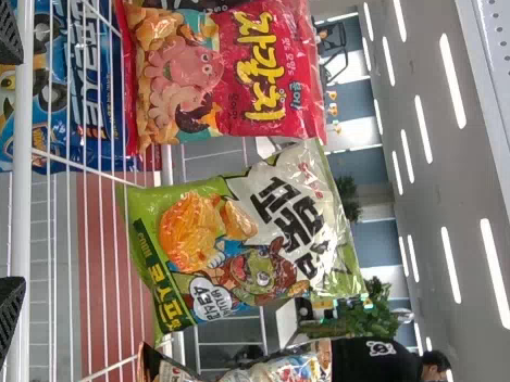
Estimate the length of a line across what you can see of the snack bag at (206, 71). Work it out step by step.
Real span: about 20.5 cm
Endpoints: (125, 75), (316, 66)
Span in the image = sqrt((316 - 125)^2 + (75 - 66)^2) = 191 px
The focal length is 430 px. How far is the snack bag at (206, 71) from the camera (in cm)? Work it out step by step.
Depth = focal length * real span / span in the image = 430 * 20.5 / 191 = 46.2 cm
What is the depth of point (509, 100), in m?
0.404
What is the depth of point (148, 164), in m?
0.529
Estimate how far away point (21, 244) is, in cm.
27.9
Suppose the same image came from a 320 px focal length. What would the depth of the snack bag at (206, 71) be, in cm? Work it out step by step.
Depth = focal length * real span / span in the image = 320 * 20.5 / 191 = 34.3 cm
